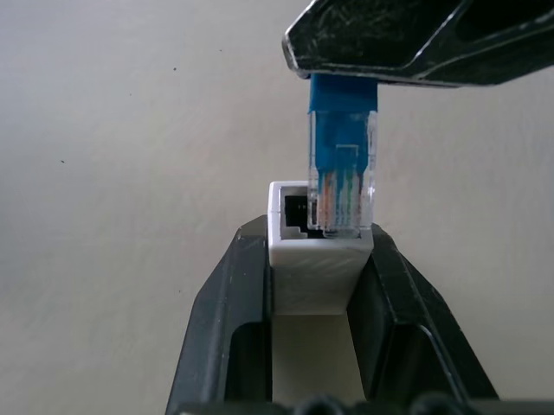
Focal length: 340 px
Tell me how far into the scene the white coupler at (317, 259) sits, measured from the camera. Give it in centimetres. Reply in plain English.
Answer: The depth of the white coupler at (317, 259) is 7.0 cm.
How far away from the viewer does pixel (351, 120) sit? Give it in centimetres. Reply in plain English.
Answer: Relative to the camera, pixel (351, 120) sits at a depth of 6.2 cm.
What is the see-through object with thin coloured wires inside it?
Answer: It is a clear plastic network cable plug.
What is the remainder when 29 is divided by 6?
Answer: The remainder is 5.
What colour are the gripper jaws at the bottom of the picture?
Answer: Black.
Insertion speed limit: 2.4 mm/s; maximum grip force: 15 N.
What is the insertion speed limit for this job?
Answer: 2.4 mm/s.
I'd like to know the distance between pixel (443, 220) and pixel (325, 110). Give it in centimetres. Reply in plain English.
Answer: Going straight from pixel (443, 220) to pixel (325, 110) covers 7.0 cm.
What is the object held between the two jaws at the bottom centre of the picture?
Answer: It is a white block-shaped socket with an opening in its top.
